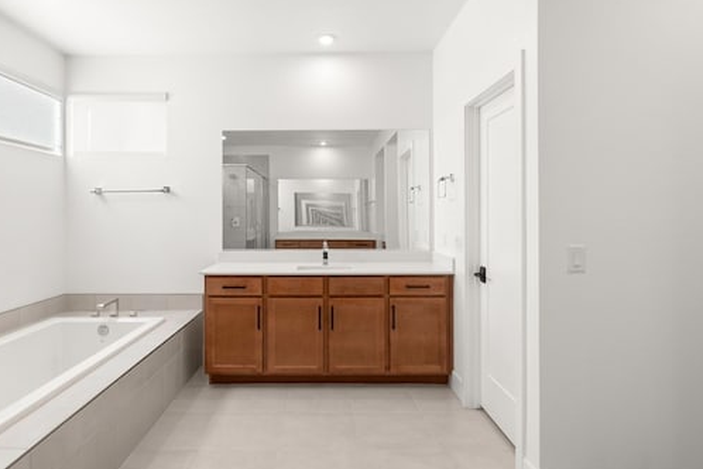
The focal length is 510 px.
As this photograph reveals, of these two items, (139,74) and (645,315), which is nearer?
(645,315)

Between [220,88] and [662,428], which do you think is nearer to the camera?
[662,428]

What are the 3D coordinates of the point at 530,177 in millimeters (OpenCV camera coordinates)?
(755, -244, 2196)

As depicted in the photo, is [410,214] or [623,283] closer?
[623,283]

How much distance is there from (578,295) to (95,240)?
3.53 metres

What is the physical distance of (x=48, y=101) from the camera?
3755 mm

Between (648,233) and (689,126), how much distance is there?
0.47 meters

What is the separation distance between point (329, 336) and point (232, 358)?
697 millimetres

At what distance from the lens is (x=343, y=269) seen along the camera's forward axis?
3684mm

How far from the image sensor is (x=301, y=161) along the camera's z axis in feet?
13.6

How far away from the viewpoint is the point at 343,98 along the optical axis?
13.4 feet

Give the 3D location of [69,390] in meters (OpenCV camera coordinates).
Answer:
(-1.27, 0.70, 2.21)

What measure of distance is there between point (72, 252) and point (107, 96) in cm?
129

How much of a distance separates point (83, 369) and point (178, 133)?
2.17 metres

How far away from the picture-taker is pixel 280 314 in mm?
3517

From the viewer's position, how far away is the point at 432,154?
13.2ft

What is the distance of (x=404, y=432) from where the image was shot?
2.85 meters

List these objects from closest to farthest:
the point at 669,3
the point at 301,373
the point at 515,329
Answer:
the point at 669,3, the point at 515,329, the point at 301,373

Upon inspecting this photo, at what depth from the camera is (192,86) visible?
400 cm

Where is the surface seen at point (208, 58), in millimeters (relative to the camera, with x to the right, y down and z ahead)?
(-1161, -1421, 4000)

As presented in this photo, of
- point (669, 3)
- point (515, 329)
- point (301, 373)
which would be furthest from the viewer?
point (301, 373)

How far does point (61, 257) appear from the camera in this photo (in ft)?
12.8

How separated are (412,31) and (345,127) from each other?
2.96ft
